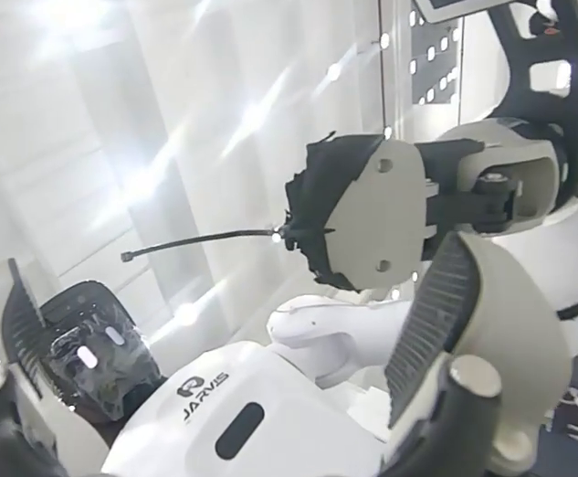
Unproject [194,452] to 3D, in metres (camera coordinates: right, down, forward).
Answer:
(-0.092, 0.201, 0.374)

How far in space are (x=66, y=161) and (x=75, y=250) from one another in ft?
2.261

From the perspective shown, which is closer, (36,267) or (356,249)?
(356,249)

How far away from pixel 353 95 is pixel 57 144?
191.73 inches

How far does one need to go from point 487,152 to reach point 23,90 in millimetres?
2999

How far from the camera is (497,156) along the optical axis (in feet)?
0.668

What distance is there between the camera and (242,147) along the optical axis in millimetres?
4678

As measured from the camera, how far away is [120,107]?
11.018 ft

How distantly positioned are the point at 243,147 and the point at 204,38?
4.168ft

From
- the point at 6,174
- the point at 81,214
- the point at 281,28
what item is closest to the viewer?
the point at 6,174

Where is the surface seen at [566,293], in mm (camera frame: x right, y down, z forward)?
(209, 42, 360)

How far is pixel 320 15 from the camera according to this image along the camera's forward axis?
5.487 meters

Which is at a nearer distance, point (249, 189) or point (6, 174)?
point (6, 174)

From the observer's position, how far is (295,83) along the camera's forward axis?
5.315 meters

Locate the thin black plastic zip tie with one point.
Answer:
(233,234)

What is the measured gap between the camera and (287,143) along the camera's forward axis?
5437 mm

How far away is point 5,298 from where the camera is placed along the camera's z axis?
0.319ft

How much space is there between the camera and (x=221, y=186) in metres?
4.476
